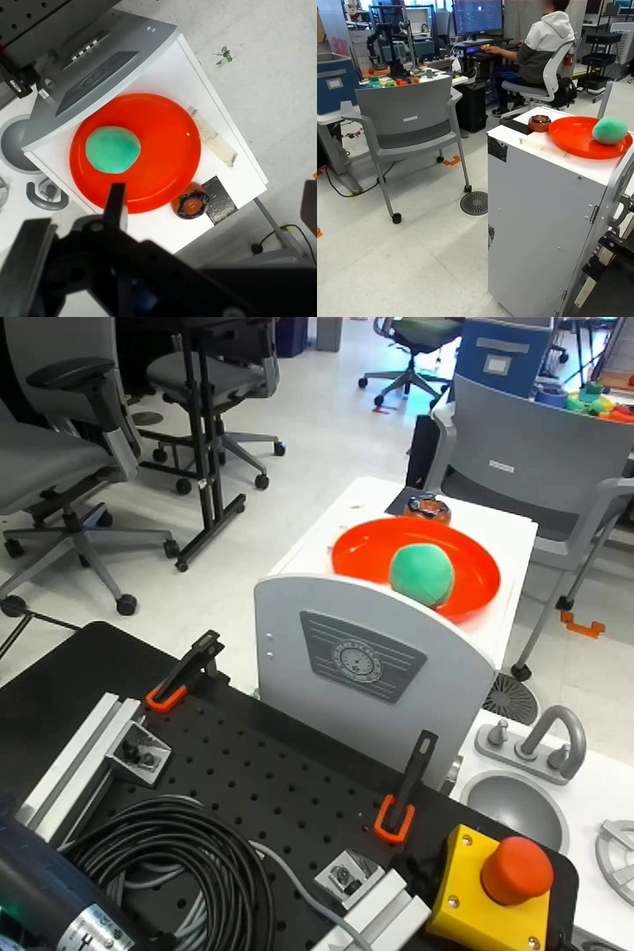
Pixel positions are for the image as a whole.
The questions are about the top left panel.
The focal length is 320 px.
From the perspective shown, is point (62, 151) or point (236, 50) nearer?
point (62, 151)

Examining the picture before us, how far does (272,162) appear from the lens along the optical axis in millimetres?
1547

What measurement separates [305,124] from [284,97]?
0.19m

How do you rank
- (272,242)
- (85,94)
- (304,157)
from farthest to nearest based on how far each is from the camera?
(272,242) → (304,157) → (85,94)

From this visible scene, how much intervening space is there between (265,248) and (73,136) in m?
1.64

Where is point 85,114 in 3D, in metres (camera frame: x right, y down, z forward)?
(-0.084, -0.050, 0.371)

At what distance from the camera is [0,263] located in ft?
4.76

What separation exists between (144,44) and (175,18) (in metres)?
0.84

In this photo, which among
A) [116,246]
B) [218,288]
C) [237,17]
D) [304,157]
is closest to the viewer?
[218,288]

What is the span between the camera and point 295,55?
132.8 cm

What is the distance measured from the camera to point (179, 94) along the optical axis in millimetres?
437

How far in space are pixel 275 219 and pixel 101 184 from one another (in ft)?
4.74

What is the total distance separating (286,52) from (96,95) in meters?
1.16

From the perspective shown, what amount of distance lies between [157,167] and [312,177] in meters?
1.41

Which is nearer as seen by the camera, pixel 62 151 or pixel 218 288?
pixel 218 288

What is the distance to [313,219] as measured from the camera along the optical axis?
0.15 metres

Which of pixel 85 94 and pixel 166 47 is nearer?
pixel 166 47

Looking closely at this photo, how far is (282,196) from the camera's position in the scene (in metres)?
1.65

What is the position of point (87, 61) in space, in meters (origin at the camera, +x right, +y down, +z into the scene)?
(-0.126, -0.172, 0.570)

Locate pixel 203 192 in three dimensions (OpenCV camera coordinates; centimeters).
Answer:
(6.8, 5.1, 48.9)

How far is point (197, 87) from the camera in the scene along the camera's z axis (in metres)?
0.44

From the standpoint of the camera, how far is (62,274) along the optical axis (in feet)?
0.36

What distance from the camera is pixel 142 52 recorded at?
0.40m
